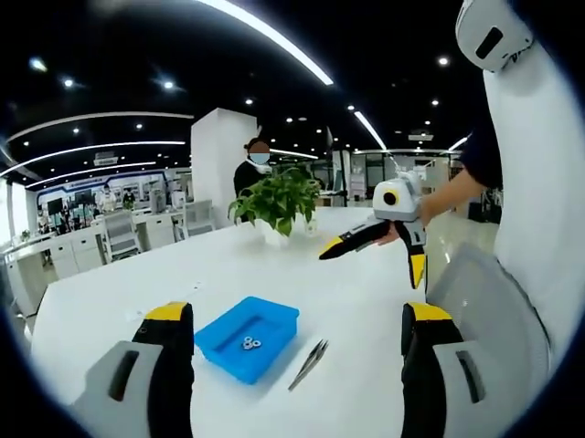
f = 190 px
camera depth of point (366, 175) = 5.48 m
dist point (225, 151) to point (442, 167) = 6.09 m
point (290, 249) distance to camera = 0.81 m
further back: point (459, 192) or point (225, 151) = point (225, 151)
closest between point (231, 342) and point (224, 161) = point (231, 342)
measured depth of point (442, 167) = 4.64 m
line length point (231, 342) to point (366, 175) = 5.85 m
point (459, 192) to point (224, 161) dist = 3.46 m
